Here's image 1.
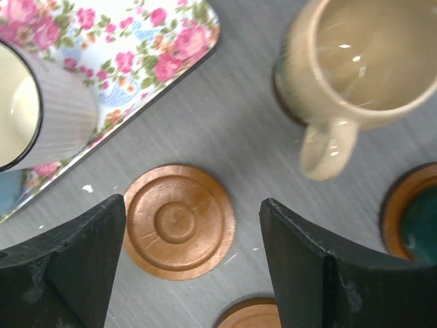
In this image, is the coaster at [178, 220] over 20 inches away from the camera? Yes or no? no
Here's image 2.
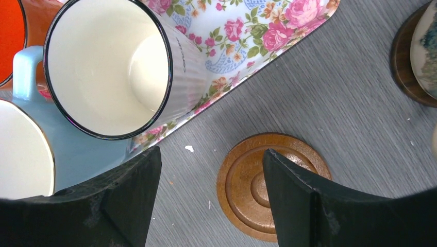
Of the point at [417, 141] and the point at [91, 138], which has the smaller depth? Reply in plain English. Of the point at [417, 141] and the point at [91, 138], the shallower in depth is the point at [91, 138].
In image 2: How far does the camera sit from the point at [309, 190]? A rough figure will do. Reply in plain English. The distance between the lens and the point at [309, 190] is 3 inches.
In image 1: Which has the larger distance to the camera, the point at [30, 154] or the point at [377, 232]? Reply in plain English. Between the point at [377, 232] and the point at [30, 154], the one that lies farther from the camera is the point at [377, 232].
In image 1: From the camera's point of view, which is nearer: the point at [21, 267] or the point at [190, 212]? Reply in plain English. From the camera's viewpoint, the closer of the point at [21, 267] and the point at [190, 212] is the point at [21, 267].
